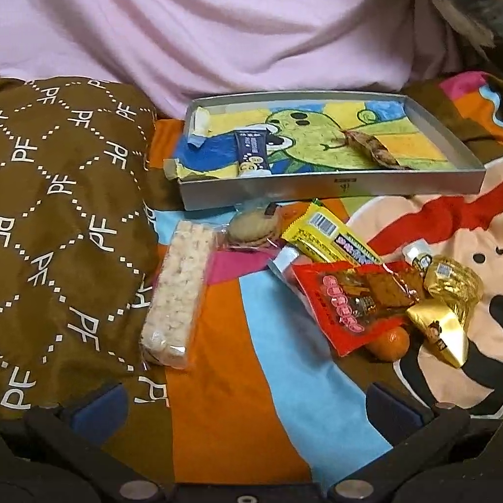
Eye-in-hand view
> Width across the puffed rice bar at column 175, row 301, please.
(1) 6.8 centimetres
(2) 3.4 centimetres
(2)
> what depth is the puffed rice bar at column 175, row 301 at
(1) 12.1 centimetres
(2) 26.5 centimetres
(2)
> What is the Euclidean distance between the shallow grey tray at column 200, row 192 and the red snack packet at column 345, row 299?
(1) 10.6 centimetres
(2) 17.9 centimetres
(2)
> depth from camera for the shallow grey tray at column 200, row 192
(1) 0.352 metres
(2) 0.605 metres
(1)
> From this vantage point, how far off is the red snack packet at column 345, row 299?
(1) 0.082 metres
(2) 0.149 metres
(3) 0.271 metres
(3)
